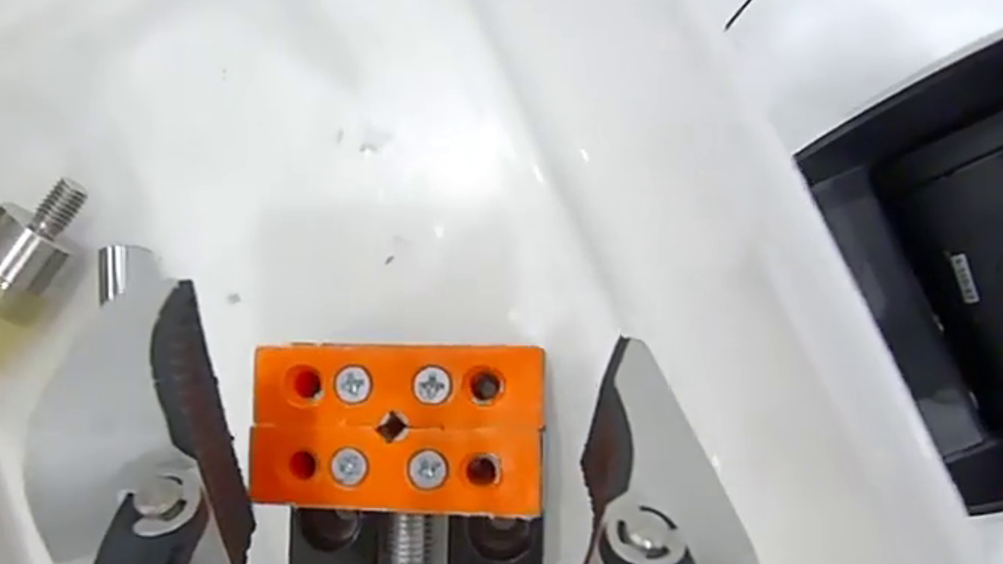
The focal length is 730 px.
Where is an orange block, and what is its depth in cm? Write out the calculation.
Location: (338, 413)
Edges: (254, 424), (542, 432)
Span in the image = sqrt((542 - 254)**2 + (432 - 424)**2) = 288 px
True span ~ 5.3 cm
Distance from the camera = focal length * true span / span in the image = 730 * 5.3 / 288 = 13.4 cm
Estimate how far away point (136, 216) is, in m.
0.20
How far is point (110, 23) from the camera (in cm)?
20.8
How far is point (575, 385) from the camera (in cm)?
17.9
